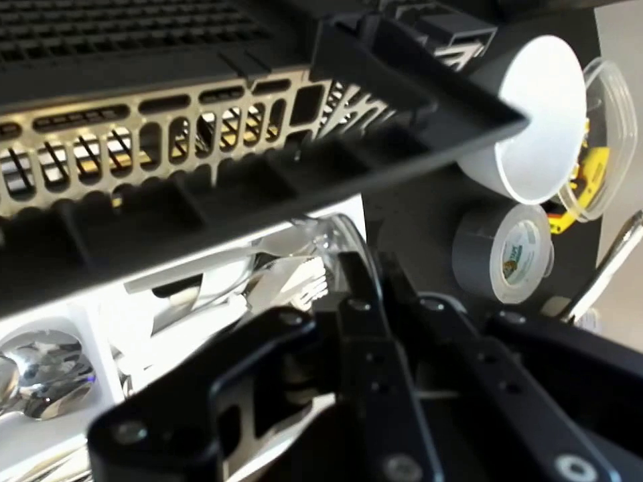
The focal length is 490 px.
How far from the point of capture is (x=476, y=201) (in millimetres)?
592

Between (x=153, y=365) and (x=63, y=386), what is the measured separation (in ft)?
0.209

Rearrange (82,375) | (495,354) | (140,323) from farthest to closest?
(140,323)
(82,375)
(495,354)

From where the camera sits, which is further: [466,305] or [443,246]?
[466,305]

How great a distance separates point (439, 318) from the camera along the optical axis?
0.124 meters

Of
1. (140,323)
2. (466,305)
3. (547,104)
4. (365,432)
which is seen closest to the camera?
(365,432)

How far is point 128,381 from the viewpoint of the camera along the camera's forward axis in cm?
34.3

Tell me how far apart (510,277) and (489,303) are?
6.3 cm

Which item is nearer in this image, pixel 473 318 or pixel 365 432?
pixel 365 432

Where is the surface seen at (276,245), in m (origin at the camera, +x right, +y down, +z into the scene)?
(-0.036, 0.003, 0.386)

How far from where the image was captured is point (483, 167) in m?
0.491

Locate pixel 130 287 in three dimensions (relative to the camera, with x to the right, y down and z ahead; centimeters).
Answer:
(-12.9, 3.1, 32.3)

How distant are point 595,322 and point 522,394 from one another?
73.2 centimetres

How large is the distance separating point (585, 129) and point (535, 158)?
0.164 metres

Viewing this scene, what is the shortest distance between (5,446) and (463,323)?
307mm

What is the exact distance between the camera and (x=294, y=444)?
8.5 centimetres

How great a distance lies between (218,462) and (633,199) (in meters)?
0.917

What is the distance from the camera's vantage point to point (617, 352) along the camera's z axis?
0.367ft

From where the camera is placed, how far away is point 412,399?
0.087 meters

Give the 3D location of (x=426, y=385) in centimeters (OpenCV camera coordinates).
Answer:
(2.5, 3.5, 12.1)

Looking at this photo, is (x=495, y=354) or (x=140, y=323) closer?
(x=495, y=354)

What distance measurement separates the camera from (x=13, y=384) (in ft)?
0.993

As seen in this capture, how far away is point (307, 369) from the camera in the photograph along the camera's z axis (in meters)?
0.122
